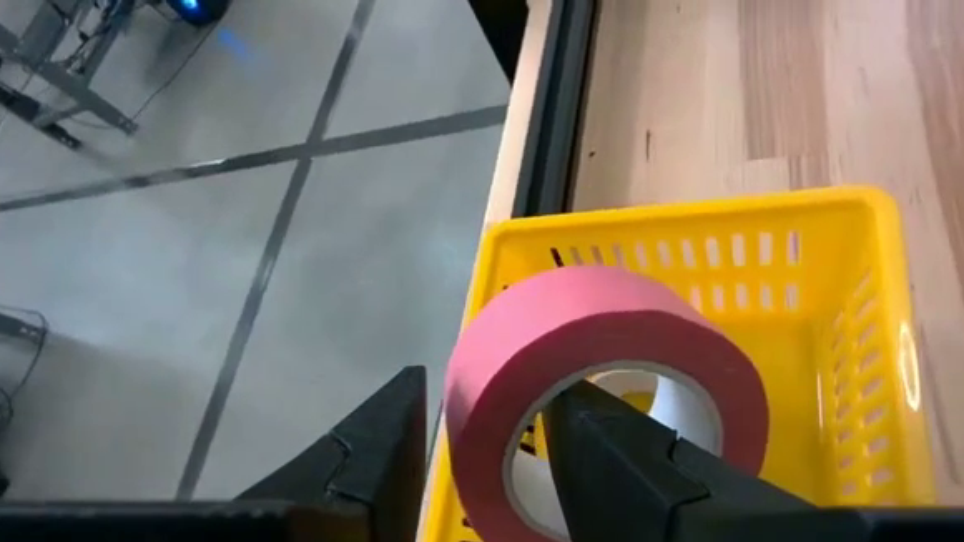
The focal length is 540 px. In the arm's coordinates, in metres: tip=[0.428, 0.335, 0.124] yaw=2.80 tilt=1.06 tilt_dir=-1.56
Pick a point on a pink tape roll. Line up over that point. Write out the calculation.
Pink tape roll: at (486, 391)
Where the gripper would land: (497, 397)
Gap right in the picture ≈ 0.006 m (measured parallel to the ground, though from here the point appears left of the landing spot)
Gap up in the picture ≈ -0.007 m
Picture right, in the arm's axes = (cos(yaw), sin(yaw)) = (cos(2.80), sin(2.80)) = (-0.942, 0.335)
Picture up, in the arm's axes = (-sin(yaw), cos(yaw)) = (-0.335, -0.942)
Move = gap right × picture right + gap up × picture up = 0.006 × (-0.942, 0.335) + (-0.007) × (-0.335, -0.942) = (-0.003, 0.009) m
Goal = tip + move = (0.428, 0.335) + (-0.003, 0.009) = (0.425, 0.344) m
Distance to move = √((-0.003)² + 0.009²) = 0.009 m
Lined up before moving (within 0.02 m)? 0.009 < 0.02, so yes
